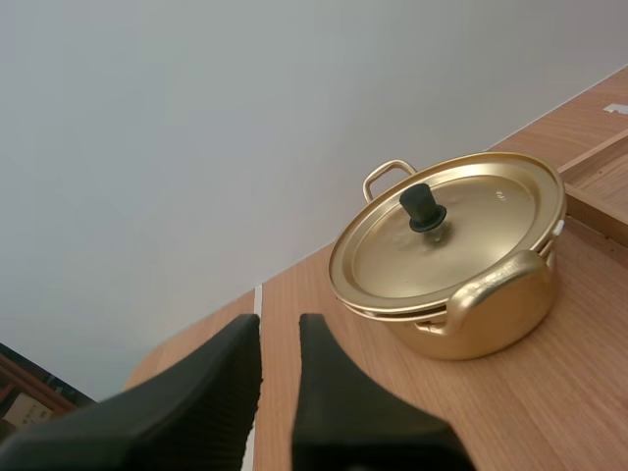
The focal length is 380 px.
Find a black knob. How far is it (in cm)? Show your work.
Location: (423, 208)
Endpoints: (412, 186), (433, 229)
Apparent span = sqrt((433 - 412)**2 + (229 - 186)**2) = 48 px
Actual span ~ 3.3 cm
Distance = focal length * actual span / apparent span = 380 * 3.3 / 48 = 26.1 cm
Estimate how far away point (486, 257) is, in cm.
21.6
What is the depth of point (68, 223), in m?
0.45
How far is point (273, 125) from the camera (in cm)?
42.5
